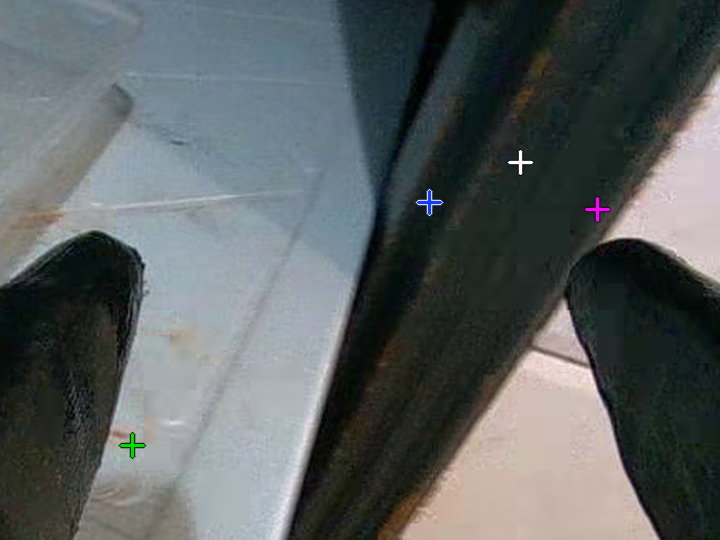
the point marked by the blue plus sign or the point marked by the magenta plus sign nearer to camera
point marked by the magenta plus sign

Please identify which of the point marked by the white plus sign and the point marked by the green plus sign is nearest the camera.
point marked by the green plus sign

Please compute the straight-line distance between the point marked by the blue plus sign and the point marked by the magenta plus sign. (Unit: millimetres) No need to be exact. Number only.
61

